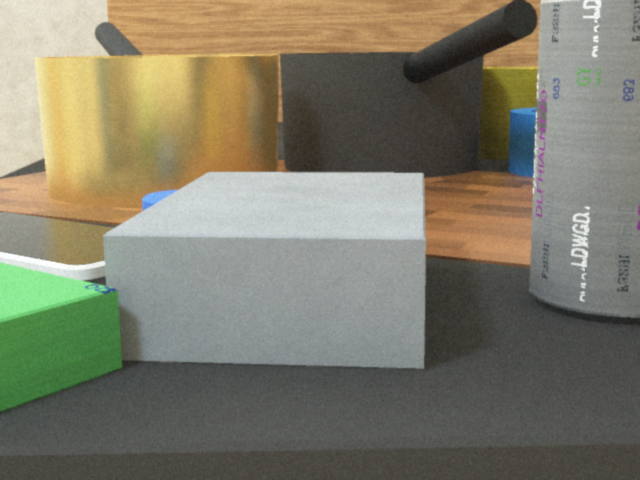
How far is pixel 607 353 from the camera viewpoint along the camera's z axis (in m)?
0.306

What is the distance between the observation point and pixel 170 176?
0.584m

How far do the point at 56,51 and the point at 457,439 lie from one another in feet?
11.093

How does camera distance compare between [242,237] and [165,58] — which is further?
[165,58]

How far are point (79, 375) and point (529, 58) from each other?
3.557 feet

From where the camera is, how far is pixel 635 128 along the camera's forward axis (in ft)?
1.047

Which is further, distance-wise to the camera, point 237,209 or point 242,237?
point 237,209

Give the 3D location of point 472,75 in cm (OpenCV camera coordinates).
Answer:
(12.0, -13.0, 71.8)

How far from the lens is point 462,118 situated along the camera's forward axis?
0.717 metres

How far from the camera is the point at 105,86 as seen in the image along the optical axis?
0.572 meters

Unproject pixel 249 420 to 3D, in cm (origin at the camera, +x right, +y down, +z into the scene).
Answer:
(-2.0, 5.0, 25.4)

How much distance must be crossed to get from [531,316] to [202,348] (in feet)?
0.427

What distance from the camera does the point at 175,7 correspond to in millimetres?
1235

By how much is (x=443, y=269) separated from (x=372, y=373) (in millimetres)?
143

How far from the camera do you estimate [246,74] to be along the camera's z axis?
1.963 feet

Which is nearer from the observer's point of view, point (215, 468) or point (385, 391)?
point (215, 468)

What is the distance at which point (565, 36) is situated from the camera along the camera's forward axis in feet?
1.075
